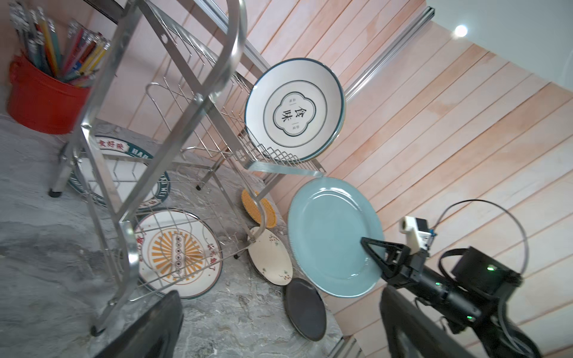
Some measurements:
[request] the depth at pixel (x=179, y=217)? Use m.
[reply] 0.497
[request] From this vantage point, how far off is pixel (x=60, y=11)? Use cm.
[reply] 38.3
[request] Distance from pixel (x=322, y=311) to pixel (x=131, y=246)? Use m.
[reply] 0.619
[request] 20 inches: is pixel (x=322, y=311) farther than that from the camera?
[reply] yes
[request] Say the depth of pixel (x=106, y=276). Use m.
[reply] 0.325
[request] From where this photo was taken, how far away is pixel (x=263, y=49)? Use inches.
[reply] 24.5
